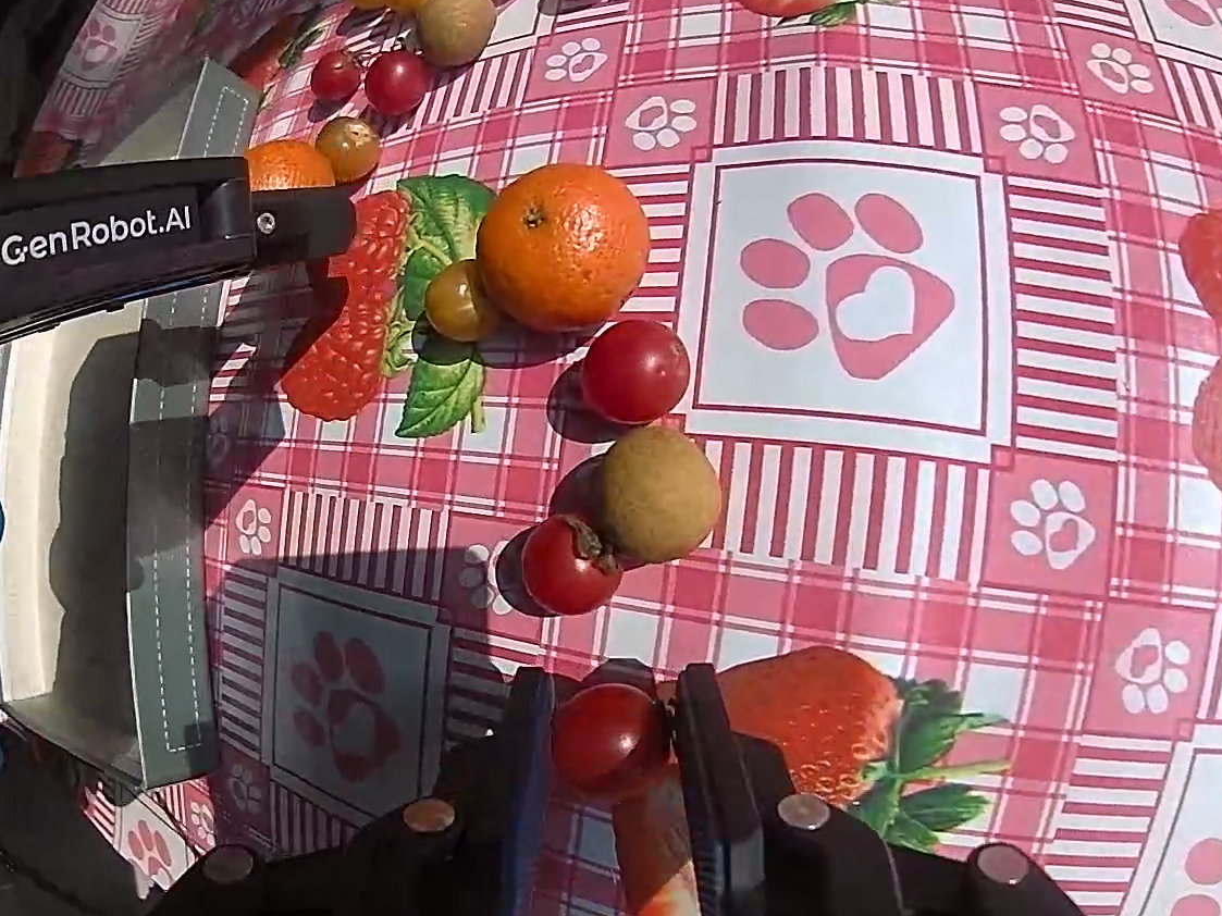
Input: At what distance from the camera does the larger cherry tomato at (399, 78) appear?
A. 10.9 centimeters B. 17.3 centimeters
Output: B
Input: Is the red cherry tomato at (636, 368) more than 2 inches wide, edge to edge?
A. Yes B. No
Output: B
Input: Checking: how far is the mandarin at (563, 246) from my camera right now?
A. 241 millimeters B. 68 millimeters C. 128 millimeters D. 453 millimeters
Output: C
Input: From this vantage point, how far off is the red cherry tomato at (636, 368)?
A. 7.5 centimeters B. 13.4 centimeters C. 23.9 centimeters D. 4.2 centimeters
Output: B
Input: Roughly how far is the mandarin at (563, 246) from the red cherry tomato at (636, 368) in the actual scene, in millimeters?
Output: 29 millimeters
